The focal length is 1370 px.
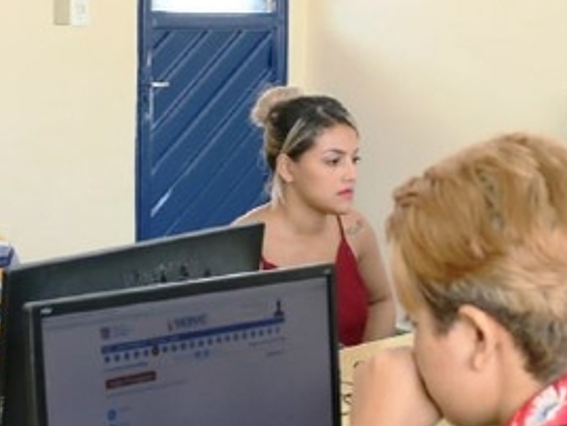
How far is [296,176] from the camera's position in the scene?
3.07m

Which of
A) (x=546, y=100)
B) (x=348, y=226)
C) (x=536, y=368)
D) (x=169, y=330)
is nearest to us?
(x=536, y=368)

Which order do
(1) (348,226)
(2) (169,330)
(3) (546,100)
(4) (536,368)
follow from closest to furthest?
(4) (536,368) < (2) (169,330) < (1) (348,226) < (3) (546,100)

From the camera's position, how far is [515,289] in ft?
3.98

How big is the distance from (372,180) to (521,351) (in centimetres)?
461

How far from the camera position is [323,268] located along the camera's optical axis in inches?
69.6

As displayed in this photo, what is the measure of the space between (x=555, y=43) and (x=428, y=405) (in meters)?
3.86

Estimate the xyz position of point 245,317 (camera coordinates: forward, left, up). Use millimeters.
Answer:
(1687, 47, -129)

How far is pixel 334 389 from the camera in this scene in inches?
70.2

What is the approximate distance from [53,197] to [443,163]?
416cm

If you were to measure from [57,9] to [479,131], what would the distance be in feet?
5.57

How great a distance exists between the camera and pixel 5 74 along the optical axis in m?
5.09

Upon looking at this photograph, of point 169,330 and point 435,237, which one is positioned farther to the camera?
point 169,330

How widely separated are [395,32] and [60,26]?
138 cm

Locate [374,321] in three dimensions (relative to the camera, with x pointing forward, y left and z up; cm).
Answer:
(315, -21, -25)

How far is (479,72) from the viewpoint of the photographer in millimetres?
5372

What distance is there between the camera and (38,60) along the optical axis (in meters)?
5.19

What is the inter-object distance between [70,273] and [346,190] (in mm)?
1264

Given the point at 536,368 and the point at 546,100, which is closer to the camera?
the point at 536,368

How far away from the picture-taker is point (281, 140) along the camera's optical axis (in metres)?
3.13

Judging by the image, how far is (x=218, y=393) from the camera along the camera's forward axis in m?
1.66

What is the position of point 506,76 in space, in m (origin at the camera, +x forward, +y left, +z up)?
(5.28, -0.84, 0.51)
